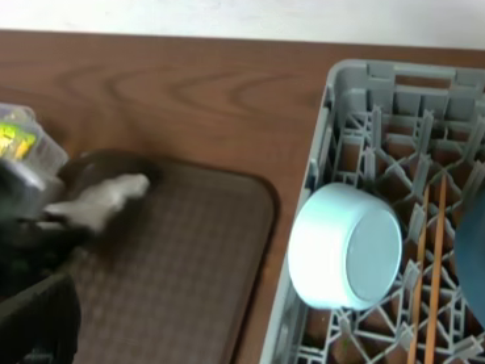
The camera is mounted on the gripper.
1. Would a move to the left bring the gripper in line with the white bowl seen at [345, 246]? Write 1 for yes and 0 for no.
0
2. Is the chopstick seen at [423, 234] on the left or right of the gripper as seen in the photo?
right
